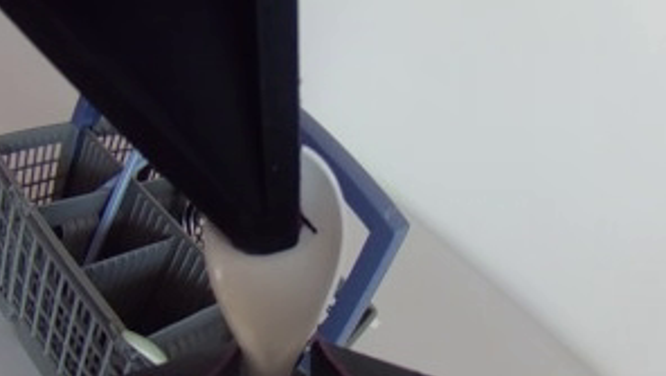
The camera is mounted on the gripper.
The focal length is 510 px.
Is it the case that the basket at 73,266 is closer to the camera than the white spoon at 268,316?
no

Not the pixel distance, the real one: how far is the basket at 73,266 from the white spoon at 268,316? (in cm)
The basket at 73,266 and the white spoon at 268,316 are 16.7 cm apart.

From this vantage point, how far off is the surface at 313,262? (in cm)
The camera is separated from the surface at 313,262 by 9.6 cm.

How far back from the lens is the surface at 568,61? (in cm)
Looking through the camera, the surface at 568,61 is about 61.2 cm away.

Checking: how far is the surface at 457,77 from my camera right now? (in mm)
Along the camera's viewing axis, the surface at 457,77 is 691 mm out.

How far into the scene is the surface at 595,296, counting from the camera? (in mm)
The surface at 595,296 has a depth from the camera of 644 mm.

